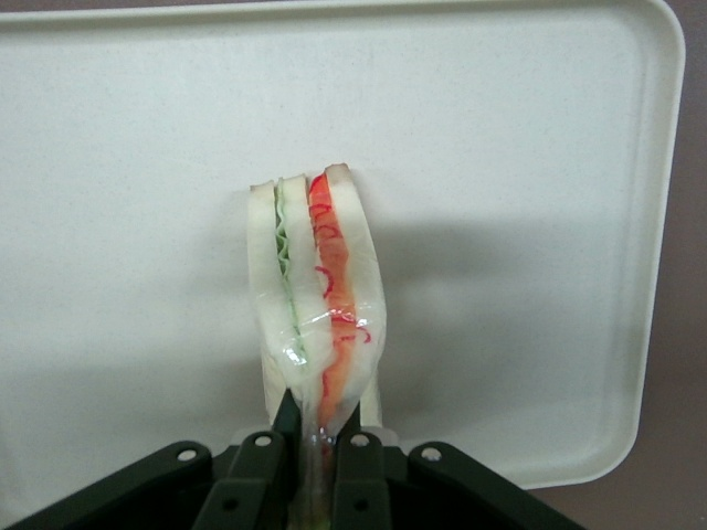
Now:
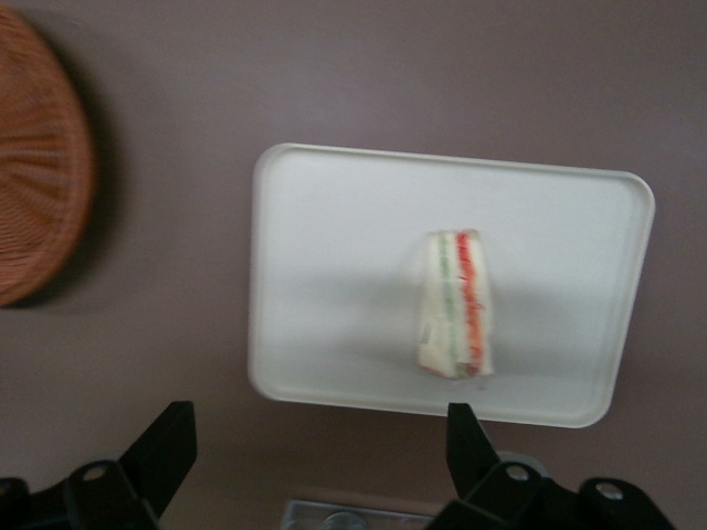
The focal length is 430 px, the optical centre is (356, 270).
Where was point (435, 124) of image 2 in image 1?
out of view
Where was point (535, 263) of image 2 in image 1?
[471, 208]
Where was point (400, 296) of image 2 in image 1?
[227, 317]
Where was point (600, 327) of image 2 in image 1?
[606, 304]
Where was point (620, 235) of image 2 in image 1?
[622, 126]
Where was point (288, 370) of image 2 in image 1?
[57, 488]
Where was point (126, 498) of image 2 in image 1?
on the gripper
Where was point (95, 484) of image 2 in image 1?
on the gripper
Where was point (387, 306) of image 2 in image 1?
[207, 340]
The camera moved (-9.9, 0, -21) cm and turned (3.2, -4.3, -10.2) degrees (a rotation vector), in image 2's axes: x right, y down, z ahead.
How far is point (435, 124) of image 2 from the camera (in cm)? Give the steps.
In image 1: out of view, so can't triangulate
Depth ≈ 40.1 cm
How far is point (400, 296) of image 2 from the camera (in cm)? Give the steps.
In image 1: (227, 317)
Lens distortion: small
With the camera's turn undone = (227, 317) rotated by (-3.2, 4.3, 10.2) degrees = (252, 320)
Shift in x = 252 − 400 = -148 px
Pixels from centre = 252 − 356 = -104 px
Depth = (focal length × move right − pixels from centre × move ahead) / shift = (430 × (-9.9) − (-104) × (-21)) / (-148) = (-4257 − 2184) / (-148) = -6441 / (-148) = 43.5 cm
